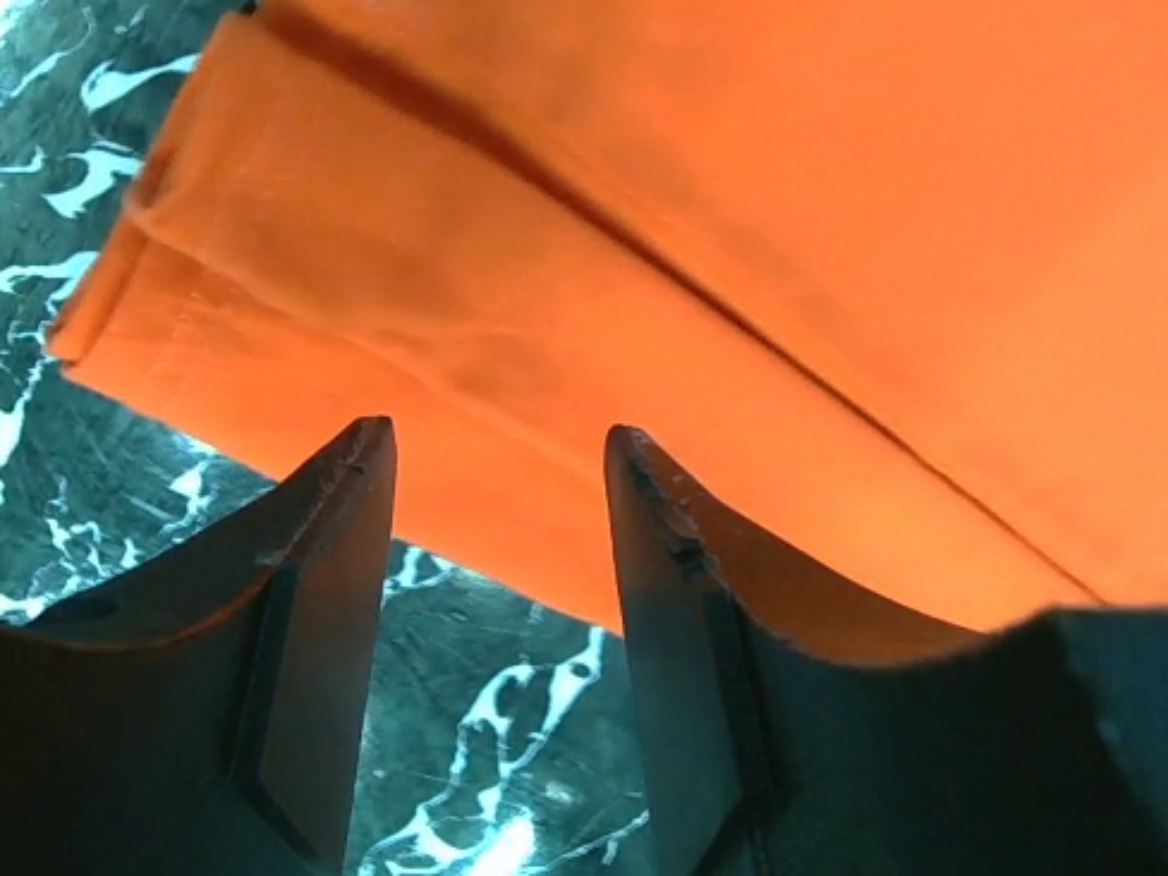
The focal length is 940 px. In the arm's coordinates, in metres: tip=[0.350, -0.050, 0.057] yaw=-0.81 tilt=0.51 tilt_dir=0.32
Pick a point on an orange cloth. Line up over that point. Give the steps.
Orange cloth: pixel (781, 106)
Spot straight below the gripper: (467, 377)
Gap right in the picture ~ 0.061 m
Gap up in the picture ~ 0.047 m
Picture right, in the arm's axes = (cos(yaw), sin(yaw)) = (cos(-0.81), sin(-0.81)) = (0.689, -0.724)
Picture up, in the arm's axes = (-sin(yaw), cos(yaw)) = (0.724, 0.689)
Move = gap right * picture right + gap up * picture up = 0.061 * (0.689, -0.724) + 0.047 * (0.724, 0.689) = (0.076, -0.012) m
Target = tip + move = (0.350, -0.050) + (0.076, -0.012) = (0.426, -0.062) m
Distance to move = sqrt(0.076**2 + (-0.012)**2) = 0.077 m
Already lined up (within 0.02 m)? 0.077 >= 0.02, so no
